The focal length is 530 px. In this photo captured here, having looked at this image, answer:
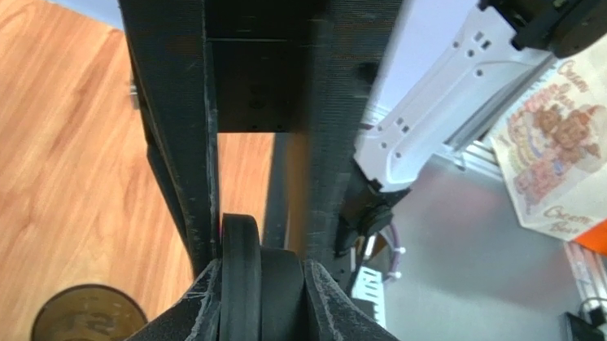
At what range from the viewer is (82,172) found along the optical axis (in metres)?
0.578

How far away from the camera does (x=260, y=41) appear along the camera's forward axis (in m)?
0.162

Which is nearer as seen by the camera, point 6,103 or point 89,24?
point 6,103

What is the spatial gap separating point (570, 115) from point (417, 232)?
0.329m

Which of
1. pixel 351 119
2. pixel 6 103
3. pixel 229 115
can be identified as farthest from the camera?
pixel 6 103

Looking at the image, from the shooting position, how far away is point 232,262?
0.411ft

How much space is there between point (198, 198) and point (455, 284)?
65.7 centimetres

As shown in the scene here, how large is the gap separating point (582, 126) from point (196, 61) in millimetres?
844

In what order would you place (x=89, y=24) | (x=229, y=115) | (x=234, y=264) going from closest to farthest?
(x=234, y=264)
(x=229, y=115)
(x=89, y=24)

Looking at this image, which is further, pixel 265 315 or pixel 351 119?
pixel 351 119

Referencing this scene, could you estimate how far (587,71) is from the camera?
0.854 m

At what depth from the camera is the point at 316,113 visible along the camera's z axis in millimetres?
148

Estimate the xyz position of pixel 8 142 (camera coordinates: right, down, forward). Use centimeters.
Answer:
(-32.2, -3.1, 55.7)

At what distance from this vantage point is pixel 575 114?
0.862m

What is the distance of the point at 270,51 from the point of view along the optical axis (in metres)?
0.167

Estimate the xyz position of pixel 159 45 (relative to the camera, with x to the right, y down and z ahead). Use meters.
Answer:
(-0.036, -0.031, 0.132)

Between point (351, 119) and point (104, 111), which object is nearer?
point (351, 119)

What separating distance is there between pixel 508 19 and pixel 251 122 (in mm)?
327

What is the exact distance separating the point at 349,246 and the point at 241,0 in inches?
20.62

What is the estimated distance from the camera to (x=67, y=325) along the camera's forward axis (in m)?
0.430

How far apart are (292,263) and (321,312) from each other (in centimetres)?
3.1

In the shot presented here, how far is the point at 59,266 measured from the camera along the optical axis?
497mm

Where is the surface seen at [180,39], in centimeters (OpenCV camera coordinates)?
(-3.1, -3.2, 13.2)
